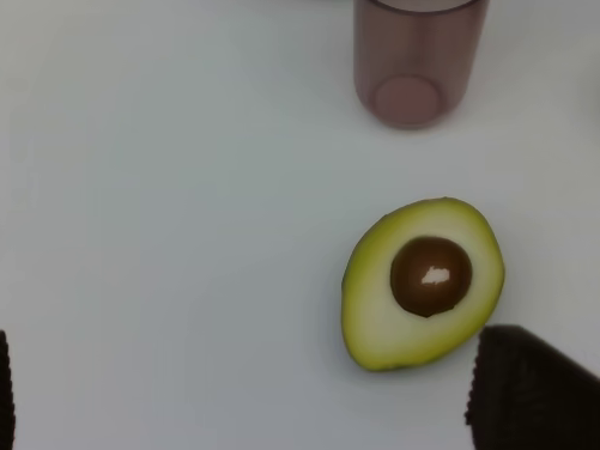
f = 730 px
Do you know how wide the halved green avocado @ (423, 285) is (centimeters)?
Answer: 7.2 centimeters
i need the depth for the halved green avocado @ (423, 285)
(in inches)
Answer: 11.4 inches
